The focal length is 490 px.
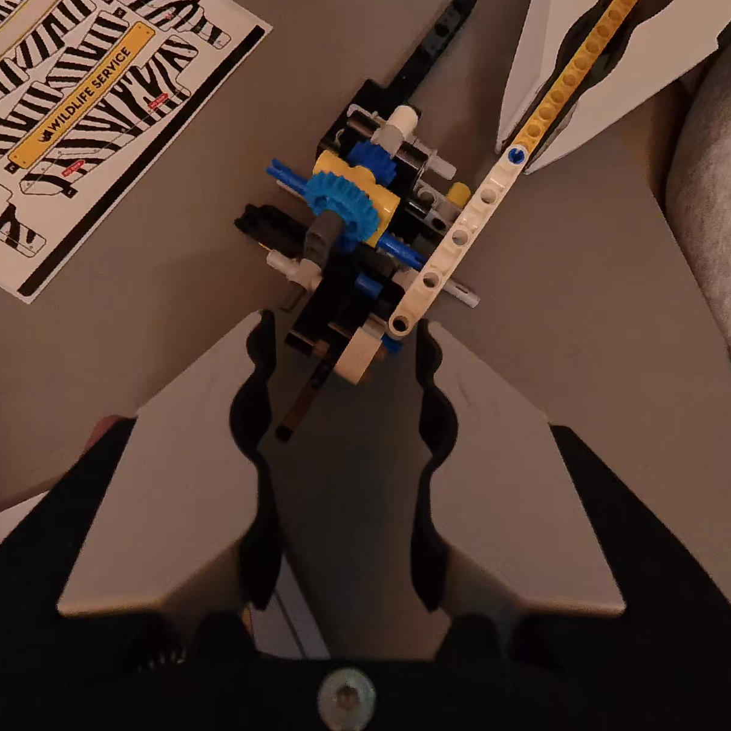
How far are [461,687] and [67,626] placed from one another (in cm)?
4.8

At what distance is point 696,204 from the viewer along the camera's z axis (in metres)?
0.218

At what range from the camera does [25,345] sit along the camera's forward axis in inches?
6.18

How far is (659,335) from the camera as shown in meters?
0.202

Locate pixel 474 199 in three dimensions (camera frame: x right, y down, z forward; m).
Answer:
(0.033, -0.051, 0.150)

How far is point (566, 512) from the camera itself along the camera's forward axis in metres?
0.076

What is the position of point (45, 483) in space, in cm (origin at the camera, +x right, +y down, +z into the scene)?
(-10.0, 3.7, 15.0)

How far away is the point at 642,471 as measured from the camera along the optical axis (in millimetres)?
188

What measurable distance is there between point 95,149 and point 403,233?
0.384 ft

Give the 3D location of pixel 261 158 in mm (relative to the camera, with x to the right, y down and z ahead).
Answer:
(-40, -79, 186)

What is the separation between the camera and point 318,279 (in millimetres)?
139

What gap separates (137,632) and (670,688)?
0.063 metres

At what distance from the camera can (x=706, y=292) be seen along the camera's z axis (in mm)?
211

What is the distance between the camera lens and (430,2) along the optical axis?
8.53 inches

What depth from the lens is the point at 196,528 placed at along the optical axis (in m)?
0.072
